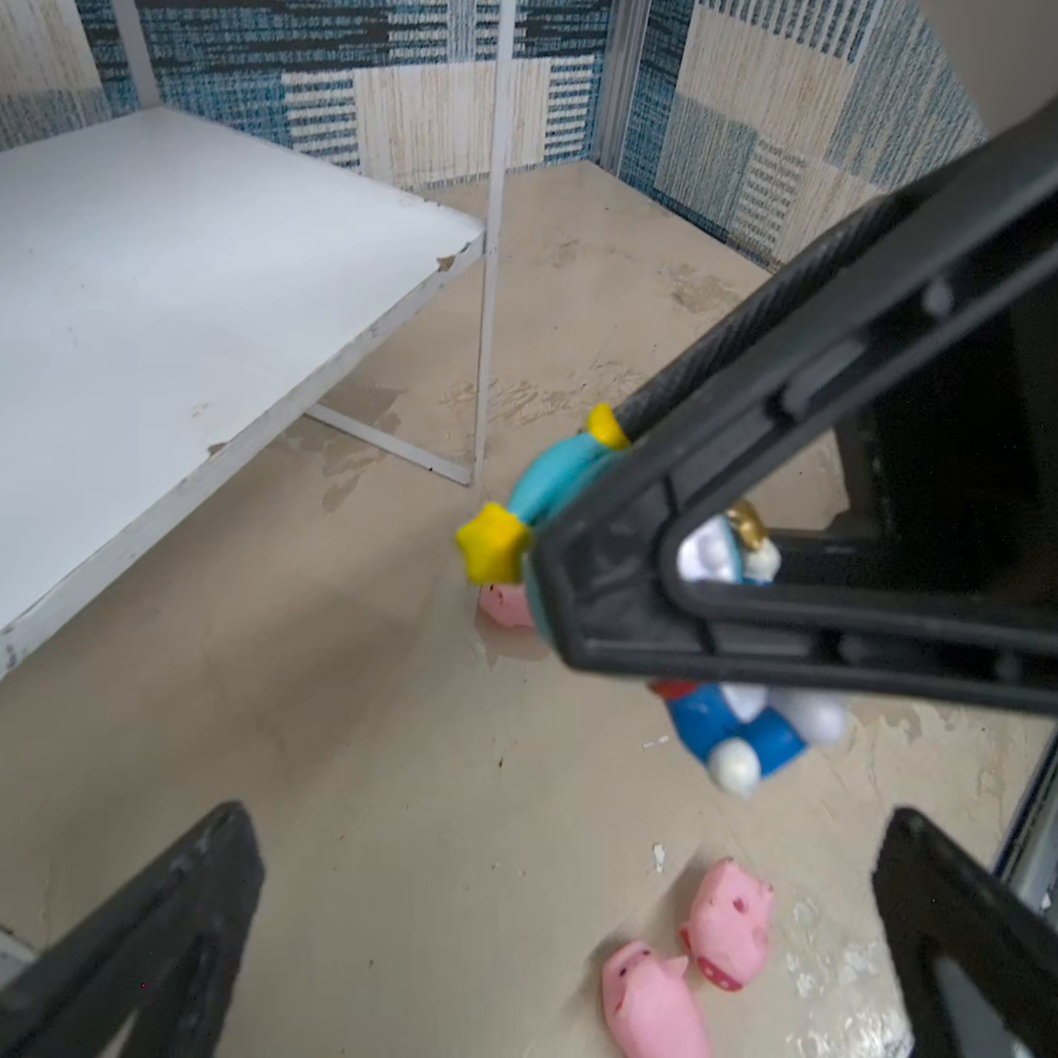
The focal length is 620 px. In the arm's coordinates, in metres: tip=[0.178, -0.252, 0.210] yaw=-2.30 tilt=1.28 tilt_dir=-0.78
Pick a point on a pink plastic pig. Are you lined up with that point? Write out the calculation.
Pink plastic pig: at (650, 1005)
Spot straight below the gripper: (569, 847)
Offset right in the picture ~ 0.056 m
Offset up in the picture ~ 0.010 m (as if seen from straight overhead; perspective puts the point's pixel below the landing spot)
Picture right, in the arm's axes = (cos(yaw), sin(yaw)) = (cos(-2.30), sin(-2.30)) = (-0.666, -0.746)
Picture up, in the arm's axes = (-sin(yaw), cos(yaw)) = (0.746, -0.666)
Move = offset right * picture right + offset up * picture up = 0.056 * (-0.666, -0.746) + 0.010 * (0.746, -0.666) = (-0.030, -0.048) m
Target = tip + move = (0.178, -0.252) + (-0.030, -0.048) = (0.148, -0.300) m
Distance to move = sqrt((-0.030)**2 + (-0.048)**2) = 0.057 m
Lined up (within 0.02 m)? 0.057 >= 0.02, so no
